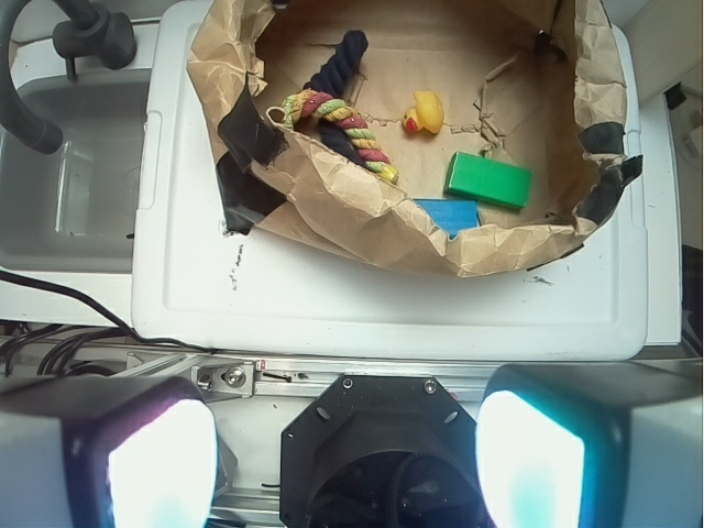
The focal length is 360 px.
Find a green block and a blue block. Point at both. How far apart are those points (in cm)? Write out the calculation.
Green block: at (490, 180), depth ≈ 27.2 cm
Blue block: at (449, 211), depth ≈ 27.5 cm
Offset in the image plane ≈ 3.9 cm
Depth offset = 27.5 − 27.2 = 0.3 cm
Straight-line distance = √(offset in the image plane² + depth offset²) = √(3.9² + 0.3²) = 3.9 cm
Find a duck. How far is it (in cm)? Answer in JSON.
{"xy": [422, 111], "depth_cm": 27.3}
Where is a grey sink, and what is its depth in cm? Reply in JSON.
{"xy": [65, 187], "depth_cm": 34.8}
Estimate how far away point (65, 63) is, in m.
0.32
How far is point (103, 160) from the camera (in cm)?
35.0
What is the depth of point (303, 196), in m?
0.18
